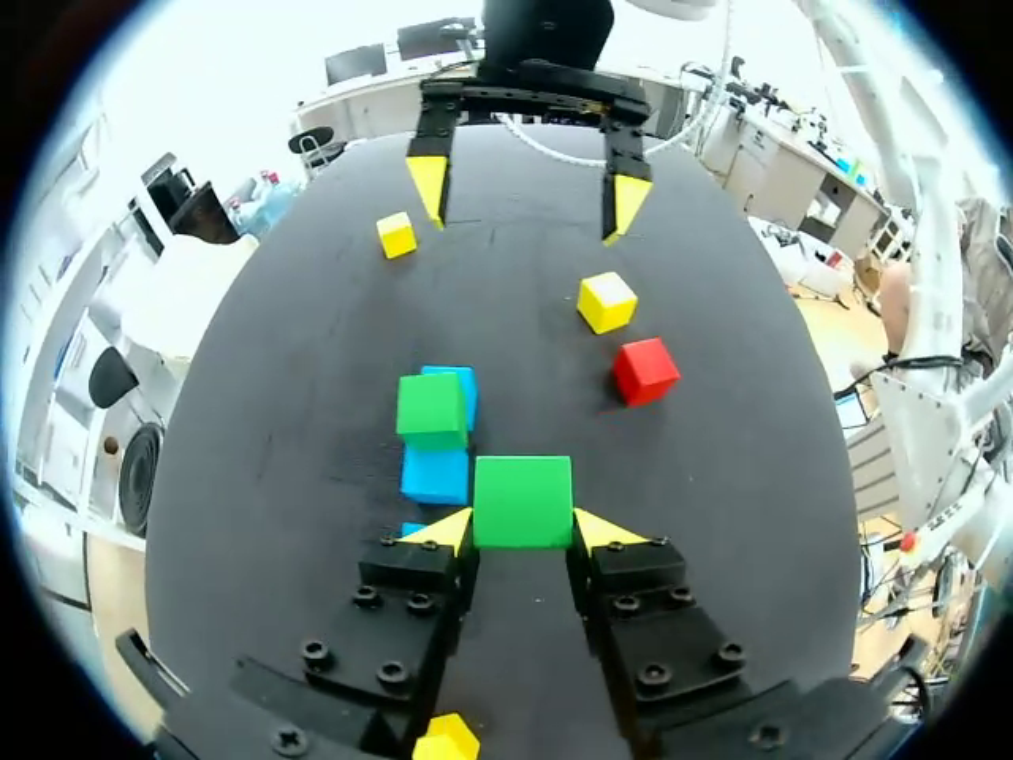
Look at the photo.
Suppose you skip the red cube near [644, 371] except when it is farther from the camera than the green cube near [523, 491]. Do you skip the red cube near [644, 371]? no
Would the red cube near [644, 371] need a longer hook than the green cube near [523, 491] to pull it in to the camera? yes
